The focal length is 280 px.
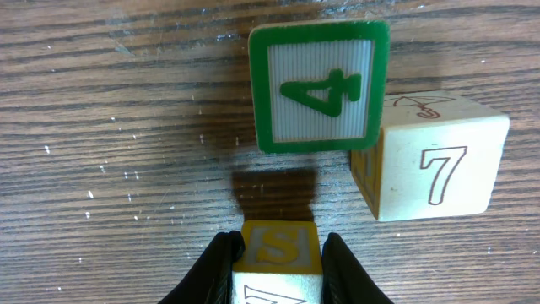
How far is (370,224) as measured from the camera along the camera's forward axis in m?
0.115

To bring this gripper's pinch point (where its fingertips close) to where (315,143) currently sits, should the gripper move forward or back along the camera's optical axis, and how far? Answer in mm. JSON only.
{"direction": "back", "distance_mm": 28}

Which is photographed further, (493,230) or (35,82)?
(493,230)

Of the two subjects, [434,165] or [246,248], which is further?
[246,248]

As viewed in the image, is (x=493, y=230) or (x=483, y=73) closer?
(x=483, y=73)

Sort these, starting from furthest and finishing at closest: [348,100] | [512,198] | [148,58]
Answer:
[512,198] > [148,58] > [348,100]

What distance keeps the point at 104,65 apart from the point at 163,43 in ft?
0.071

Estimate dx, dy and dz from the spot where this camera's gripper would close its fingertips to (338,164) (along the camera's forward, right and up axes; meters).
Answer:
(0.008, 0.026, 0.029)

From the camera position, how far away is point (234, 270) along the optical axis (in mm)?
87

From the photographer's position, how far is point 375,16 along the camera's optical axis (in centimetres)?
8.3

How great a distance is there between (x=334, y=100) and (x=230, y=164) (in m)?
0.053

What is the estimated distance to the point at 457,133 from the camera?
66 millimetres

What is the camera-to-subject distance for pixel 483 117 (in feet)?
0.215

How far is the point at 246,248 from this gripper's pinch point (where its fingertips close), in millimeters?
8

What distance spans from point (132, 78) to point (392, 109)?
0.083 meters

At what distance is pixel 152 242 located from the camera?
4.73 inches

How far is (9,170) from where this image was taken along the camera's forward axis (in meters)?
0.106

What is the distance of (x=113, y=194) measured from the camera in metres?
0.110

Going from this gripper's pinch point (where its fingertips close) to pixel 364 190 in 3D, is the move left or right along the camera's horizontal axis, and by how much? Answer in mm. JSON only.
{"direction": "right", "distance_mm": 31}

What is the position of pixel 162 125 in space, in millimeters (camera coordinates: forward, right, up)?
(98, -39, 10)

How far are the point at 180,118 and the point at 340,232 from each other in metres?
0.080

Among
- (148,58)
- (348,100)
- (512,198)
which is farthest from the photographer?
(512,198)

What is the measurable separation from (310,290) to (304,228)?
2.4 centimetres

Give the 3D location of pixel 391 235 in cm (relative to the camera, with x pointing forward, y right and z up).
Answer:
(11.7, 5.1, -3.5)

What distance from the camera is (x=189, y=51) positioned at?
8.7 centimetres

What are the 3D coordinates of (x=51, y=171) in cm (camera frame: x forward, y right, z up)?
(10.6, -8.6, -0.7)

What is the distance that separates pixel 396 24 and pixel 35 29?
4.43 inches
